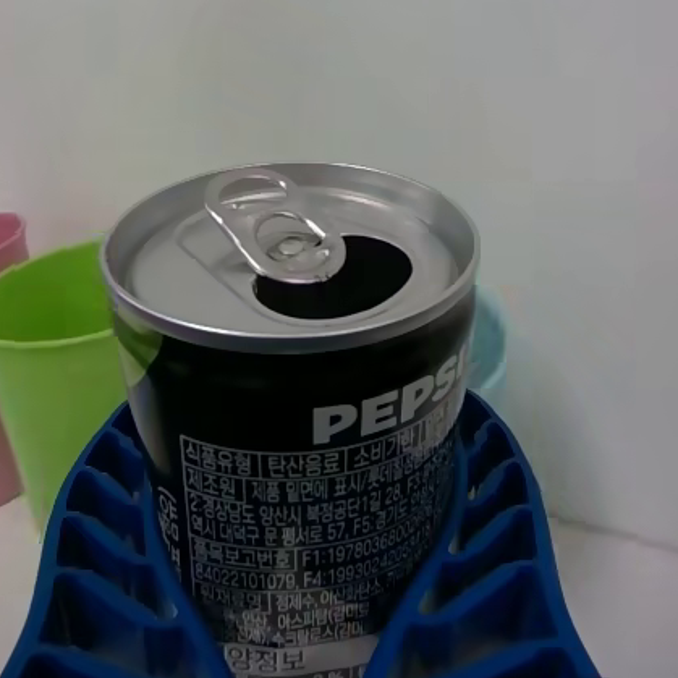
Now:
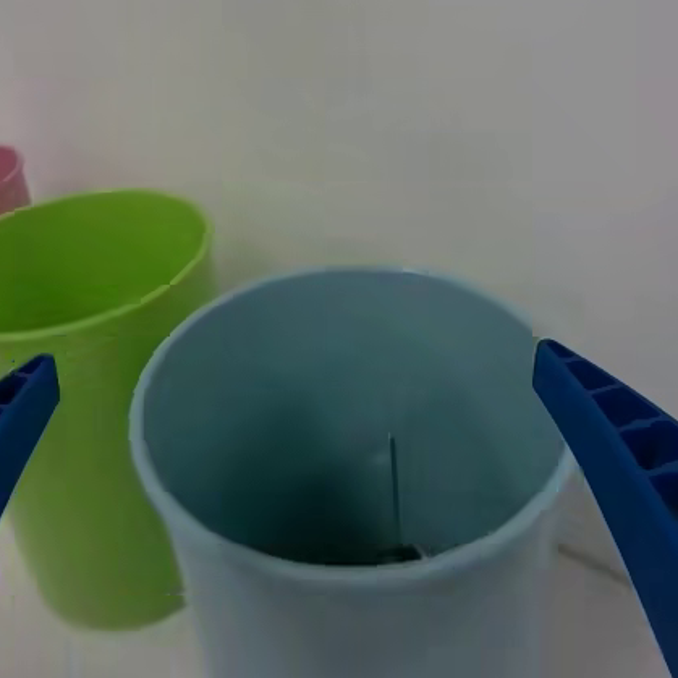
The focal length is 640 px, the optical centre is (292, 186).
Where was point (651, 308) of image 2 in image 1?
[556, 284]
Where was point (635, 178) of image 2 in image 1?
[531, 185]
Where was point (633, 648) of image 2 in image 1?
[578, 568]
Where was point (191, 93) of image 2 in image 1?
[175, 154]
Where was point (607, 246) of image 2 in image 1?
[519, 240]
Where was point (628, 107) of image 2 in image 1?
[520, 134]
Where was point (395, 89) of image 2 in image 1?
[348, 136]
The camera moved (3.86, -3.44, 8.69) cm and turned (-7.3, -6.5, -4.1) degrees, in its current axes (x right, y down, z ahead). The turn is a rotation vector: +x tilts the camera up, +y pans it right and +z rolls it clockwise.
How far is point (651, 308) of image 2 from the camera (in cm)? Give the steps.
In image 1: (556, 284)
Lens distortion: small
Without the rotation = (556, 284) rotated by (7.3, 6.5, 4.1) degrees = (636, 227)
Parallax in y = 227 - 308 = -81 px
Pixels from centre = 227 - 186 = 41 px
Depth = (focal length * move down - pixels from centre * move ahead) / parallax = (640 * (-3.44) - 41 * 8.69) / (-81) = (-2201.6 - 356.29) / (-81) = -2557.89 / (-81) = 31.6 cm
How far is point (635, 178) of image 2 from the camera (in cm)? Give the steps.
In image 1: (531, 185)
Lens distortion: small
Without the rotation = (531, 185) rotated by (7.3, 6.5, 4.1) degrees = (622, 122)
Parallax in y = 122 - 178 = -56 px
Pixels from centre = 122 - 186 = -64 px
Depth = (focal length * move down - pixels from centre * move ahead) / parallax = (640 * (-3.44) - (-64) * 8.69) / (-56) = (-2201.6 - (-556.16)) / (-56) = -1645.44 / (-56) = 29.4 cm
